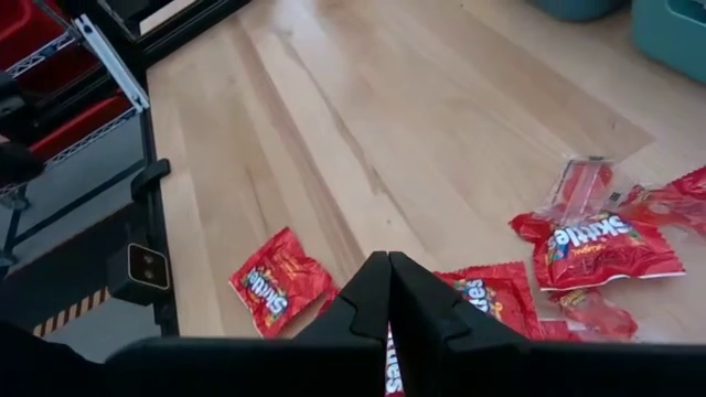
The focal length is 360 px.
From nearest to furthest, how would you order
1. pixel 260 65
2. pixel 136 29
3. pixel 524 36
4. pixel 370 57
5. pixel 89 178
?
pixel 524 36 → pixel 370 57 → pixel 260 65 → pixel 136 29 → pixel 89 178

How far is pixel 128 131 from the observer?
2.127 meters

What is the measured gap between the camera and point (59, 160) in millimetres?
1587

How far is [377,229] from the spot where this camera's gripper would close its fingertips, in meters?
0.201

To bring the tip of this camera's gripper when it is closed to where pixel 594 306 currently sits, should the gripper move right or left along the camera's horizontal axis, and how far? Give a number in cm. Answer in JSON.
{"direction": "right", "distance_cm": 14.1}

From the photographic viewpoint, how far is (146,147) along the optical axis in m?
0.493

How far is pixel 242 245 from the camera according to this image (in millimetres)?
352

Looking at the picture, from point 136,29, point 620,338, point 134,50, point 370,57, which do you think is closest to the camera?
point 620,338

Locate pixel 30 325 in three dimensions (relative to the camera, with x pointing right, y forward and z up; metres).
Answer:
(-1.447, 1.588, -0.556)

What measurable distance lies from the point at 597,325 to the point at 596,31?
273 mm

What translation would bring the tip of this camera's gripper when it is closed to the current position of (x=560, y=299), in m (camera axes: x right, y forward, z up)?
(0.124, 0.122, -0.045)

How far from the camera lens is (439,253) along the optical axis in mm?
282

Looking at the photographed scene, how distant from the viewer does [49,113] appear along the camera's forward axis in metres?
0.608

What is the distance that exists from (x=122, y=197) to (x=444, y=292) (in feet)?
6.966

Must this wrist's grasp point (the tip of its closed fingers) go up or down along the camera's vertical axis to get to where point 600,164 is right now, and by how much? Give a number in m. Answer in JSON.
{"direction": "up", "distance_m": 0.046}

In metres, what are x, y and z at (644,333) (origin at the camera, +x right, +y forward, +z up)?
(0.176, 0.215, -0.080)

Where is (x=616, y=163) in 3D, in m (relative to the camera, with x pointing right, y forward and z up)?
(0.198, 0.268, 0.029)

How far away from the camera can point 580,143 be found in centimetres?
28.6

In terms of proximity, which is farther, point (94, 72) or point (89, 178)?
point (89, 178)

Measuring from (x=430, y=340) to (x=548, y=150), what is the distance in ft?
0.915

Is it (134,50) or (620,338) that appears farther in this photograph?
(134,50)

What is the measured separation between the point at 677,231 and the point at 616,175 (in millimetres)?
53

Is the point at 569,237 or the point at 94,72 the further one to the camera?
the point at 94,72

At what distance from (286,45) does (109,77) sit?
319mm

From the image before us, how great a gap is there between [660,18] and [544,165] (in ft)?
0.430

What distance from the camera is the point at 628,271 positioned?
0.219m

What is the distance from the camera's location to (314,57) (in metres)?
0.460
